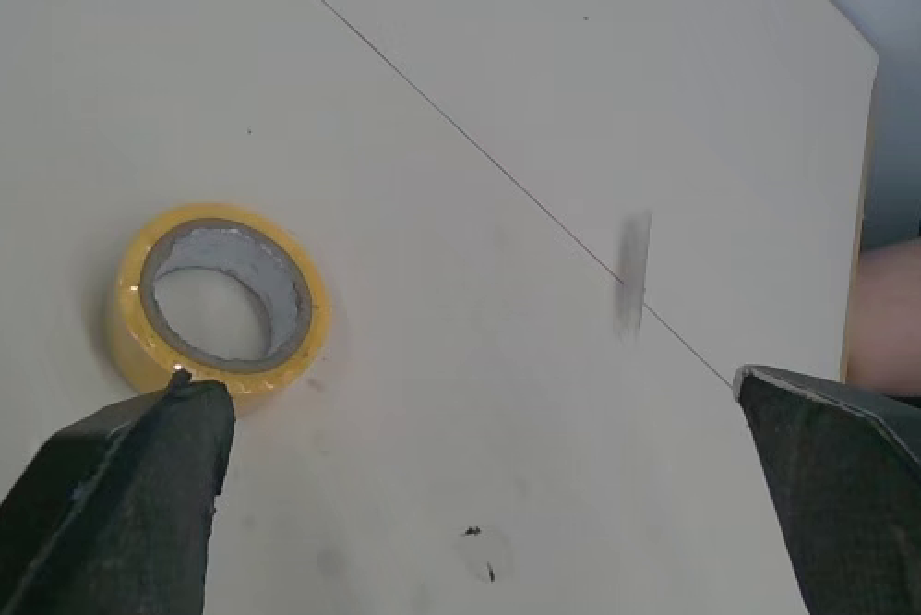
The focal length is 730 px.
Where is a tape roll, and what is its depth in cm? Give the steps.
Location: (224, 239)
Endpoints: (115, 284), (327, 326)
Size in pixels = √((327 − 115)² + (326 − 284)²) = 216 px
Actual size ≈ 4.6 cm
Distance = focal length × actual size / size in pixels = 730 × 4.6 / 216 = 15.5 cm
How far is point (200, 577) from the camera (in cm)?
8.5
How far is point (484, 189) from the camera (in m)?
0.238
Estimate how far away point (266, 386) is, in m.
0.155
